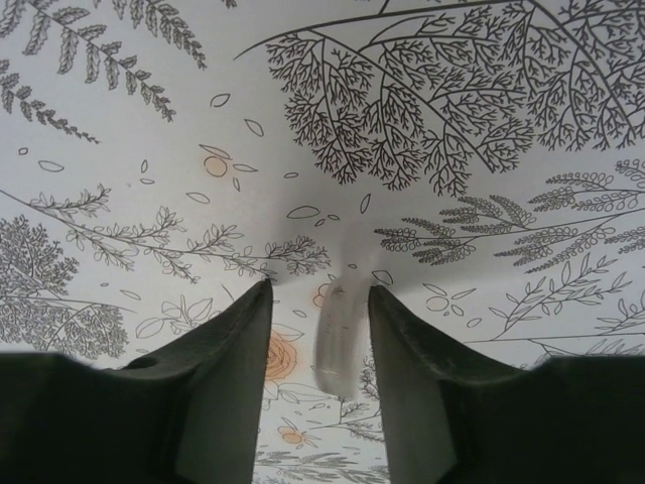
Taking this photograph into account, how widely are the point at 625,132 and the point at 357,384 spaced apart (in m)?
0.141

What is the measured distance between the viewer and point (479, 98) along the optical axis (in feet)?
0.349

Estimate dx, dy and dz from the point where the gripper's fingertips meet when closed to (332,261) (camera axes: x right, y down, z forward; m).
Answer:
(0.004, -0.011, -0.005)

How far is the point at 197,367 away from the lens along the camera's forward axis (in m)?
0.070

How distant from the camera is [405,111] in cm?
11.1

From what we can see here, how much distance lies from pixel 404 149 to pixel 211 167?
0.061m

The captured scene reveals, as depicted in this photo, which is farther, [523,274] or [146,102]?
[523,274]

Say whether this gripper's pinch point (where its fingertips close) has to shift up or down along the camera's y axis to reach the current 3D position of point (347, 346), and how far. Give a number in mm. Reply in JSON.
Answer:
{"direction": "down", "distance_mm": 26}

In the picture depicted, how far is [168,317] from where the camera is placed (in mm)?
172

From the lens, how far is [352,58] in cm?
10.4

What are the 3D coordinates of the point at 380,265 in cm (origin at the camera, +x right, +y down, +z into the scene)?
(2.0, 0.9, 14.3)

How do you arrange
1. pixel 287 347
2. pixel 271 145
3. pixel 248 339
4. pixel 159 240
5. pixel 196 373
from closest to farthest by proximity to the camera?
pixel 196 373 < pixel 248 339 < pixel 271 145 < pixel 159 240 < pixel 287 347

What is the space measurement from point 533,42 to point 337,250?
0.083m

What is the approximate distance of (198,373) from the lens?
66mm

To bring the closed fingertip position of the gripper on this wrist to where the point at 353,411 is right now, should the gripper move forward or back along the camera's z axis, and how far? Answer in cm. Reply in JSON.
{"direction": "forward", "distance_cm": 5.0}

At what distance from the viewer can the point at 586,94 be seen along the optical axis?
10.3 cm

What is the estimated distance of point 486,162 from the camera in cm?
11.7

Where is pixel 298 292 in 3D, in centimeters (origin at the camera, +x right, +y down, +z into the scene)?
(-1.0, 2.0, 15.5)

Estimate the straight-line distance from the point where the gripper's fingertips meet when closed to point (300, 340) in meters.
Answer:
0.034

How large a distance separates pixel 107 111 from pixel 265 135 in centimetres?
4.9

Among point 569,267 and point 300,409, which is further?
point 300,409

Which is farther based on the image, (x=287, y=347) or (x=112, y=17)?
(x=287, y=347)

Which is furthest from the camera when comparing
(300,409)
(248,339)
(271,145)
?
(300,409)

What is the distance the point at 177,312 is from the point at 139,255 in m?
0.031

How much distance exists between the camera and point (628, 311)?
143 millimetres

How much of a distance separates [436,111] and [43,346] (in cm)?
21.1

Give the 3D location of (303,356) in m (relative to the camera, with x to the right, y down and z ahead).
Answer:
(-0.009, 0.052, 0.178)
